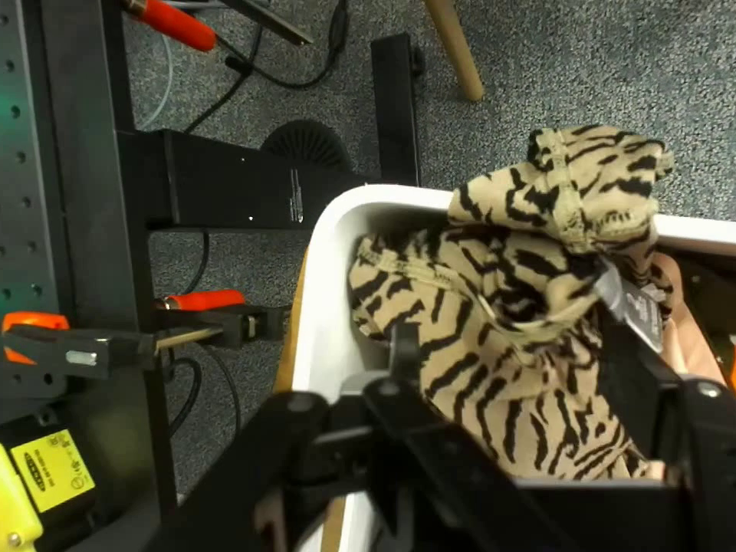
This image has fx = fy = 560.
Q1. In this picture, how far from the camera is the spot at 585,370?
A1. 21.3 cm

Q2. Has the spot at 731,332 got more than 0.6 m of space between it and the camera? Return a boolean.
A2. false

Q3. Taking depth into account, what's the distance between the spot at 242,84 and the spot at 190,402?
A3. 71.1 cm

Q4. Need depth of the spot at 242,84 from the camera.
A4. 120.7 cm

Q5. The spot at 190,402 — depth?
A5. 131.2 cm

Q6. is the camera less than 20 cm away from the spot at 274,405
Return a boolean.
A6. true

